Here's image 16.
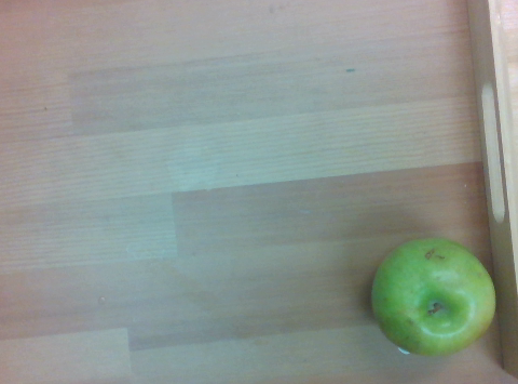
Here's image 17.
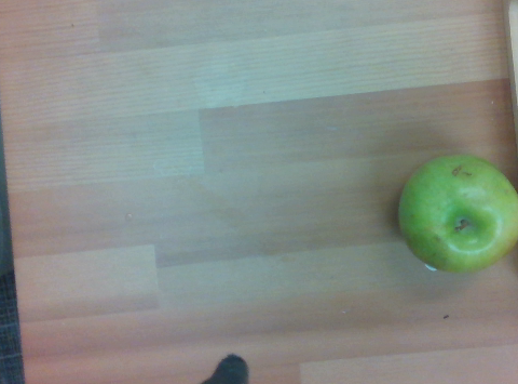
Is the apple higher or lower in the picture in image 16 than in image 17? Lower
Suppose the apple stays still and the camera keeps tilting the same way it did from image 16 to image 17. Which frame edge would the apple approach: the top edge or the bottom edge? The top edge
